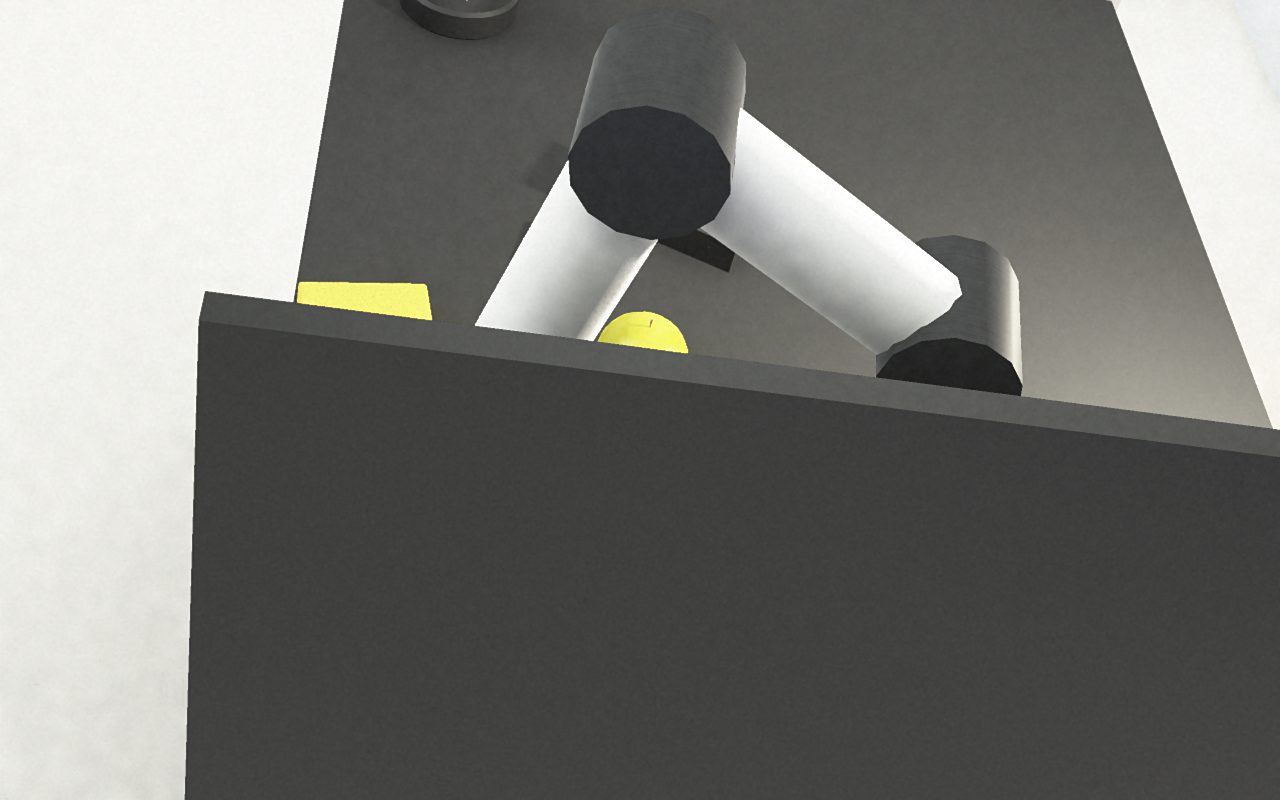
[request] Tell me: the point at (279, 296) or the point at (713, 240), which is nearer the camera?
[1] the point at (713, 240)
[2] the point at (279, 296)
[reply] 1
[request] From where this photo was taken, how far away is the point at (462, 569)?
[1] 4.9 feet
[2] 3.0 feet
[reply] 2
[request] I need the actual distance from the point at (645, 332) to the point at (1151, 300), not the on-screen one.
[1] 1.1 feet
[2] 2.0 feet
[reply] 2
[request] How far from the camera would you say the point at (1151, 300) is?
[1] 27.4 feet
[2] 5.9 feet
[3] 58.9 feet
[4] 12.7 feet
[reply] 2
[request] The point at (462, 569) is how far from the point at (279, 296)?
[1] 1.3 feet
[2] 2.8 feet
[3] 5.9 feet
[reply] 3
